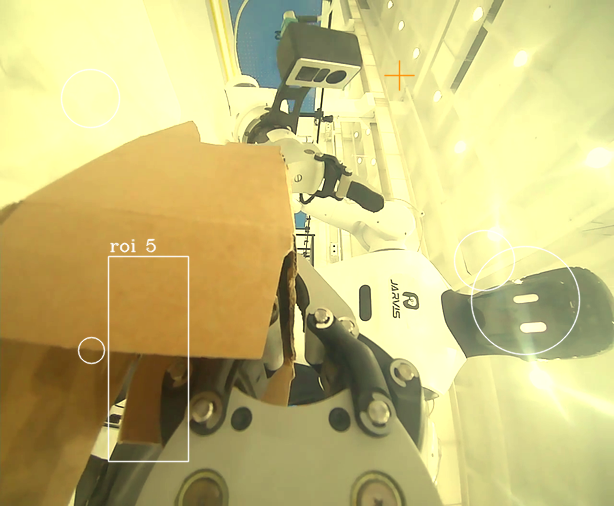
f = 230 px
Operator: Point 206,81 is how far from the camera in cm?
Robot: 211 cm
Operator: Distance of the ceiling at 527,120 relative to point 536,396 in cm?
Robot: 388 cm
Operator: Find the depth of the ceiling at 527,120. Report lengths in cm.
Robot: 305 cm
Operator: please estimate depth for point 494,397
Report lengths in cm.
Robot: 318 cm
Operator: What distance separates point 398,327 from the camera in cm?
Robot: 39 cm
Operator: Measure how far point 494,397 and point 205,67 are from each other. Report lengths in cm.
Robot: 557 cm
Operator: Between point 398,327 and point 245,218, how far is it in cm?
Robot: 40 cm
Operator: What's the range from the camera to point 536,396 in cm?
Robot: 272 cm
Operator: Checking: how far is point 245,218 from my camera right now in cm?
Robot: 6 cm
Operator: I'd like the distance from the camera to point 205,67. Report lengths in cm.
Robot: 206 cm
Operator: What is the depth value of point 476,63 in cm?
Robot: 367 cm
